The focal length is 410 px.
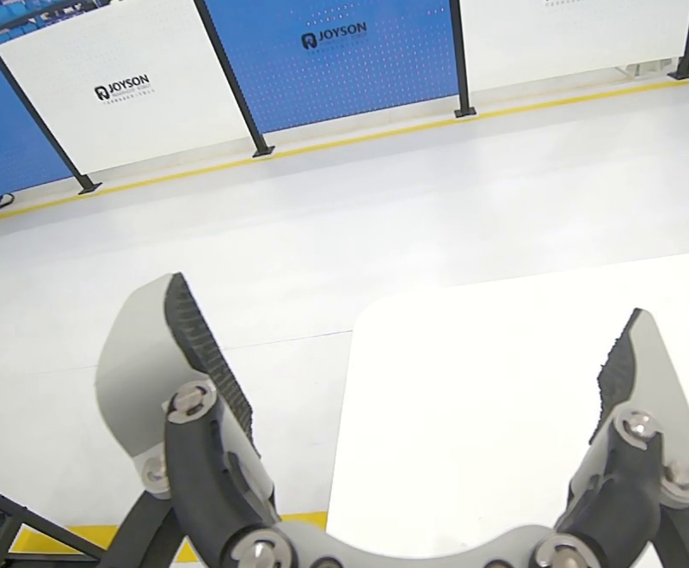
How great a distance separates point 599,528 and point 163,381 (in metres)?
0.091

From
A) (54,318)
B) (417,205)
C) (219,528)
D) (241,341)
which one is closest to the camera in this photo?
(219,528)

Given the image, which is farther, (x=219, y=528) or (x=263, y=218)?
(x=263, y=218)

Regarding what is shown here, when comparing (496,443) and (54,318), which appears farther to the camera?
(54,318)

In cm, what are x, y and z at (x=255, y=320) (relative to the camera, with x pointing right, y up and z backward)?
(-34.7, -14.6, -168.5)

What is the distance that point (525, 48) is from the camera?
2.289 m

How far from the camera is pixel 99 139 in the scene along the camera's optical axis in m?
3.035

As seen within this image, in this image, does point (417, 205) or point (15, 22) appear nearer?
point (417, 205)

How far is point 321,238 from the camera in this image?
1.966 m

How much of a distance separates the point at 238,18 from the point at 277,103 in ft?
1.607

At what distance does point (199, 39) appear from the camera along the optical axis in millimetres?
2483

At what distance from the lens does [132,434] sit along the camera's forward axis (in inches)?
3.73

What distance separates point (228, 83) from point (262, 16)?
464 mm

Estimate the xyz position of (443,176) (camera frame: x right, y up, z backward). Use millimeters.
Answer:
(500, 547, -2054)

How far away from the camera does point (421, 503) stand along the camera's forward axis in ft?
1.035

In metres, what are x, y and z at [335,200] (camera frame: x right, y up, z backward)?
(-0.045, 0.429, -2.167)

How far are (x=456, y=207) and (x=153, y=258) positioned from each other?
5.120ft

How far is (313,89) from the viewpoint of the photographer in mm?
2595

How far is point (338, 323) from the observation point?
1539mm

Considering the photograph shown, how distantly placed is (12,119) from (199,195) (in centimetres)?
166.8

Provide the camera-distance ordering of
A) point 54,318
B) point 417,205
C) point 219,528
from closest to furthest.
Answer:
point 219,528 < point 417,205 < point 54,318

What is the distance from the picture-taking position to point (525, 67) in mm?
2356

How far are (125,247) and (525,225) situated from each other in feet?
6.924
